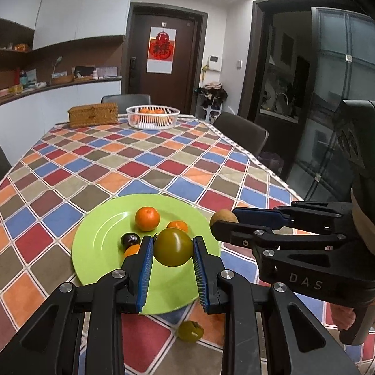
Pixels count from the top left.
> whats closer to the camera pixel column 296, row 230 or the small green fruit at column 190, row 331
small green fruit at column 190, row 331
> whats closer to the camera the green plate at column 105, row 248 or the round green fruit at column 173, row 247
round green fruit
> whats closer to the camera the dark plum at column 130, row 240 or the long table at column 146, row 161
dark plum
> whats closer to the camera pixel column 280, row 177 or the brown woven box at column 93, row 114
brown woven box at column 93, row 114
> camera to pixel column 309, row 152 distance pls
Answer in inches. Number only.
45.8
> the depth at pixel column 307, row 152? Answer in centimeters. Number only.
118.7
